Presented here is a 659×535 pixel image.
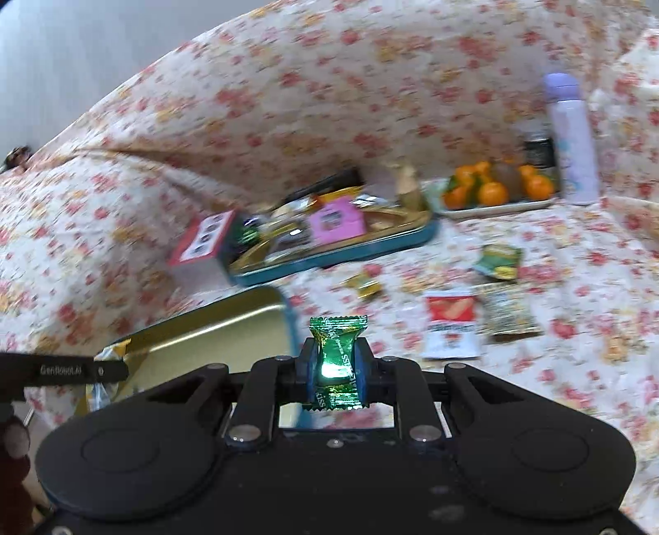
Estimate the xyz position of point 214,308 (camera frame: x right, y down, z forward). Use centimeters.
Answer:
(-15.5, 5.0, 36.5)

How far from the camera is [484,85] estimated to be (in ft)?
1.223

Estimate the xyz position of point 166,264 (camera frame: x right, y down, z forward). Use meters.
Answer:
(-0.298, -0.008, 0.477)

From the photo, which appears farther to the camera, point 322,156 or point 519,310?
point 322,156

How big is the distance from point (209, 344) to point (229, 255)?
0.512 feet

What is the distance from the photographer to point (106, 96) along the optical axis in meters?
0.427

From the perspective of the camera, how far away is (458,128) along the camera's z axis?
0.440 metres

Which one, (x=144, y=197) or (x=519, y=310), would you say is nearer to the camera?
(x=519, y=310)

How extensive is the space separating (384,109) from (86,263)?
509 millimetres

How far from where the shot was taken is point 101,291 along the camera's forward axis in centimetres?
34.7

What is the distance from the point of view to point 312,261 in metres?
0.403

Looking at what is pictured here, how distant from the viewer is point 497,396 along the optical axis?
0.071 meters

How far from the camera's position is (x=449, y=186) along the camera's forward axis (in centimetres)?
40.6

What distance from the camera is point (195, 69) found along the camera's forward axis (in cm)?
39.3

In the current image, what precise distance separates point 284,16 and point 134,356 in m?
0.561

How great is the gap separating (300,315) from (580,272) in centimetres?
32.5

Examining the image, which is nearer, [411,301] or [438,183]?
[411,301]

